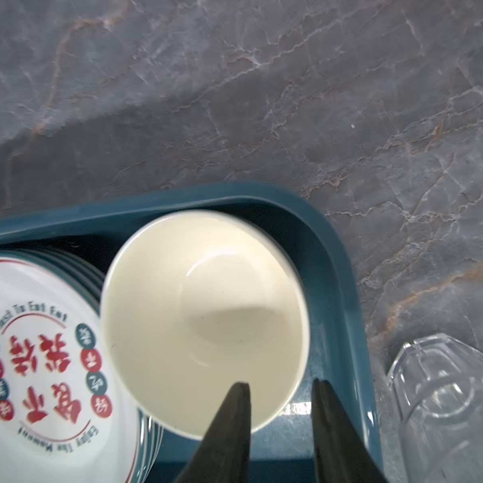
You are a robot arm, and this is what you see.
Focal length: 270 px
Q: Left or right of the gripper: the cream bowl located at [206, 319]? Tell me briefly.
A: Left, I think.
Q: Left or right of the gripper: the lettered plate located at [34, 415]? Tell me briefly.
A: Left, I think.
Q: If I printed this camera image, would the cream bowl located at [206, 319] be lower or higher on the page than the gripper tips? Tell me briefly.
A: In the camera image, the cream bowl located at [206, 319] appears higher than the gripper tips.
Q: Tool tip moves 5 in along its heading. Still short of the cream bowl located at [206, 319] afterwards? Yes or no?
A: No
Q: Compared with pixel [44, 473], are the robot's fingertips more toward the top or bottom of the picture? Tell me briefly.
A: The robot's fingertips are nearer the top of the picture than pixel [44, 473].
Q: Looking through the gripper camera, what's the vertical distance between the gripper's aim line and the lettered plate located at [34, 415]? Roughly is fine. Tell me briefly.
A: That's 5 in down, gripper frame.
